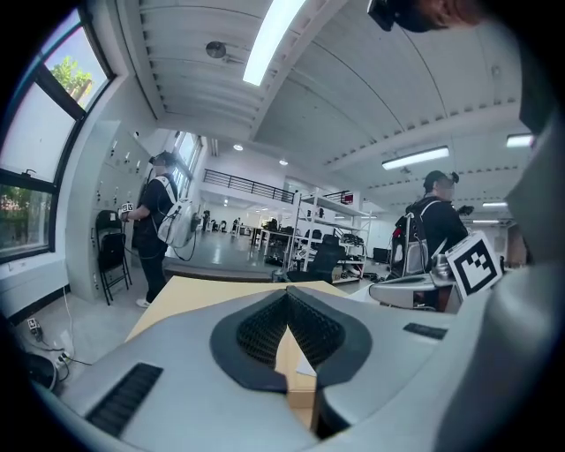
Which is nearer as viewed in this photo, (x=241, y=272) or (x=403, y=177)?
(x=241, y=272)

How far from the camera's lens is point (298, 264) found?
6.535 ft

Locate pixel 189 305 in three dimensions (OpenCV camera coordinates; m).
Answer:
(-0.345, 0.294, 0.382)

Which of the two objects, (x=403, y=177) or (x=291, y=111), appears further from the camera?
(x=403, y=177)

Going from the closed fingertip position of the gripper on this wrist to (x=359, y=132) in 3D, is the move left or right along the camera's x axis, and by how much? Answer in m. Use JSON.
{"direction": "right", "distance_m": 1.215}

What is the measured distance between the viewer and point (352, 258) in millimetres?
2965

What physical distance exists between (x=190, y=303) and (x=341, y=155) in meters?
3.123

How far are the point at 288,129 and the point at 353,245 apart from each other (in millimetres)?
2747

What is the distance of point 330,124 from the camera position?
173.6 cm

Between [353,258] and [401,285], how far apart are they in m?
3.310

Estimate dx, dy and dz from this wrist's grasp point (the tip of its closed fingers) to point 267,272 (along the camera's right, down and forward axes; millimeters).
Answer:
(-307, 822, 2276)

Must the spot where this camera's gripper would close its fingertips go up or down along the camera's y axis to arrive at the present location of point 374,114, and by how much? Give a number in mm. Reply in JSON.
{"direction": "up", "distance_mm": 1573}

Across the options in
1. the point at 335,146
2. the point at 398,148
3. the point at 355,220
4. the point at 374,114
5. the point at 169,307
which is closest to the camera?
the point at 169,307

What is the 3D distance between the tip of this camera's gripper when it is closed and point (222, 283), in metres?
0.686

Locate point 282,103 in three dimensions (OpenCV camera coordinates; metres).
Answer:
(-0.028, -1.710, 1.487)

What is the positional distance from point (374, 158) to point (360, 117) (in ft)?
3.609

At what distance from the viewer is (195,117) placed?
170.9cm

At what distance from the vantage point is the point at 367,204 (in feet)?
15.383

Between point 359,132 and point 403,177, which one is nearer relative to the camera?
point 359,132

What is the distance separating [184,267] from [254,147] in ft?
7.984

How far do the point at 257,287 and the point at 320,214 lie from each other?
2.145m

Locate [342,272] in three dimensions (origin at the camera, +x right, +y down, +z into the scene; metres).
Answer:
(1.299, 1.056, 2.759)

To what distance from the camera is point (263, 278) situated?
2286 mm

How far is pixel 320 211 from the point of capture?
8.381ft

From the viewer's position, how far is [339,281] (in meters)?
2.604

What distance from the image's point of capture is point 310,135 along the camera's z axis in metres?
2.082

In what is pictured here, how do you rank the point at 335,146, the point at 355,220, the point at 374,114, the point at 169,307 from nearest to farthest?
the point at 169,307
the point at 374,114
the point at 335,146
the point at 355,220
